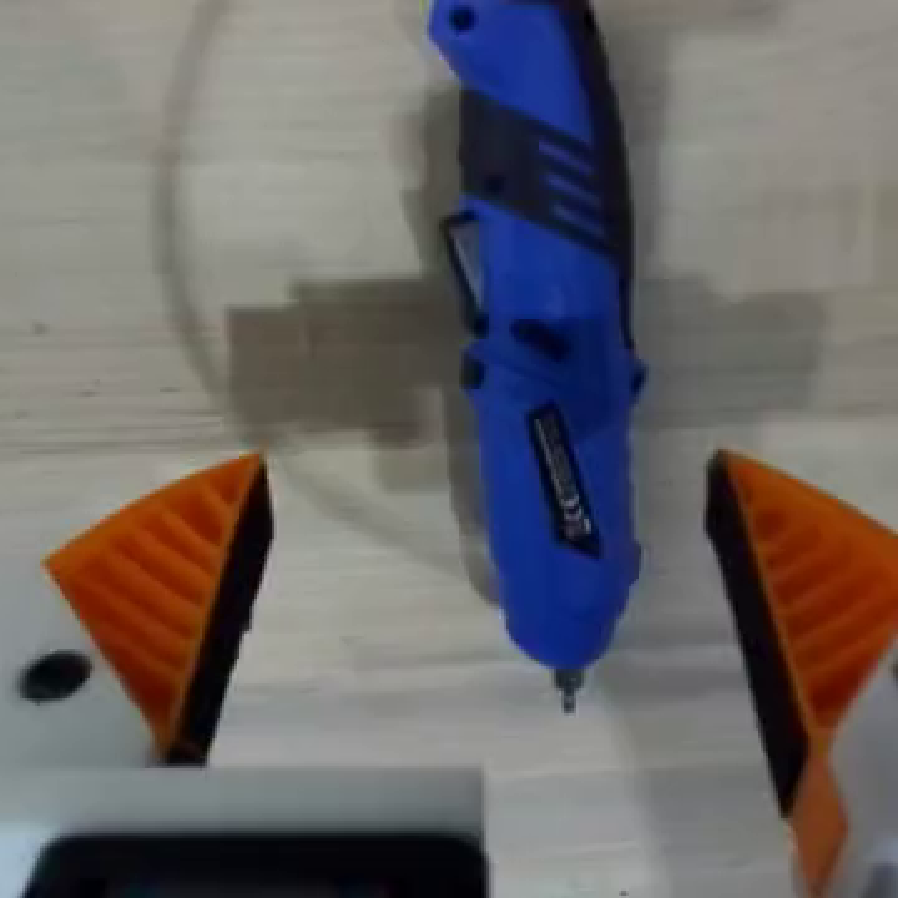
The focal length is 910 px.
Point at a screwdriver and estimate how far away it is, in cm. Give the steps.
Pixel: (535, 328)
Endpoints: (464, 358), (631, 344)
Span in pixels = sqrt((631 - 464)^2 + (358 - 344)^2) = 168 px
True span ≈ 4.8 cm
Distance = focal length * true span / span in pixels = 910 * 4.8 / 168 = 26.0 cm
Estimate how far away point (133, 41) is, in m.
0.253
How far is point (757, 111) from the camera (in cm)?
27.2
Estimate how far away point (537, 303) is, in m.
0.249
